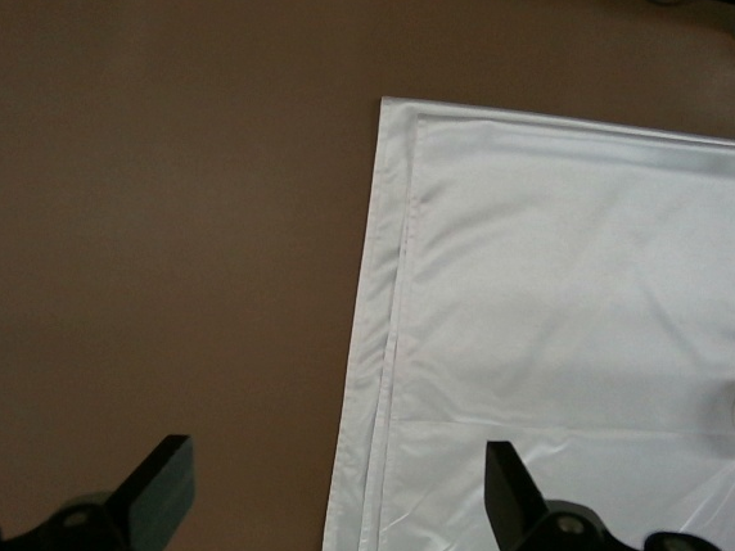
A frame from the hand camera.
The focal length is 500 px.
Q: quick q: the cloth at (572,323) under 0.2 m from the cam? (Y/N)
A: N
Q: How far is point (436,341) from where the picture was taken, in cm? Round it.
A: approx. 58 cm
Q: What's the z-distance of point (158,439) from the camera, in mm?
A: approx. 585 mm
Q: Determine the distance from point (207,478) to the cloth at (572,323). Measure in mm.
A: approx. 468 mm
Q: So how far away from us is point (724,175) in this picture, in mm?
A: approx. 575 mm
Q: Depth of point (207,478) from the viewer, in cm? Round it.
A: approx. 59 cm
